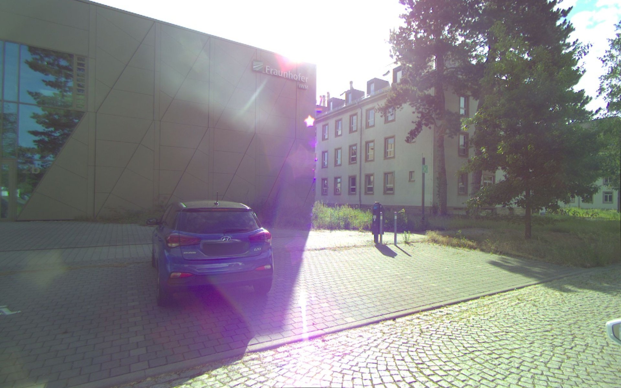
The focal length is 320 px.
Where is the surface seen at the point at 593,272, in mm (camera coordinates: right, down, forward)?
(6441, 1683, 7296)

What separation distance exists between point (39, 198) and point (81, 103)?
14.8 ft

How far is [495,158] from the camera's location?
12923 millimetres

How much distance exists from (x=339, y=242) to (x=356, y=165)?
2622 cm

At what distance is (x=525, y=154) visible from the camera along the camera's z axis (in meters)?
11.4

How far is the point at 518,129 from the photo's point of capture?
11.0 meters

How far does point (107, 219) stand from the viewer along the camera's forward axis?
14.3m

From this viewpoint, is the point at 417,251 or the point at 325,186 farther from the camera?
the point at 325,186

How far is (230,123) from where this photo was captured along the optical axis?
18.4 meters

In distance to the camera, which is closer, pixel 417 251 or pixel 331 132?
pixel 417 251

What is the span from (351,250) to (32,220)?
13.5 metres

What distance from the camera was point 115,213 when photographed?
15391 mm

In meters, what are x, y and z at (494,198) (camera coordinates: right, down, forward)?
(7.60, 0.07, 13.37)

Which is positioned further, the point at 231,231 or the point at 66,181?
the point at 66,181

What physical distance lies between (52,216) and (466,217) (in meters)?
21.6

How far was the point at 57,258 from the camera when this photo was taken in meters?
6.99

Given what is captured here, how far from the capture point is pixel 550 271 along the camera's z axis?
740cm

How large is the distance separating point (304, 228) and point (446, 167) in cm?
1966

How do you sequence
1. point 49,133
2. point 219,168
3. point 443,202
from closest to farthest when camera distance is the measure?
1. point 219,168
2. point 443,202
3. point 49,133

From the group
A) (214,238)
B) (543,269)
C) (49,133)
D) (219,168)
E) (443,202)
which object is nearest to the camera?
(214,238)

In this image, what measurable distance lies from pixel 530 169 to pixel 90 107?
18643 mm

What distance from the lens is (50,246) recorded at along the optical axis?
8275mm

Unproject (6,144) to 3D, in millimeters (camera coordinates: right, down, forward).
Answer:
(-30866, -5066, 32078)
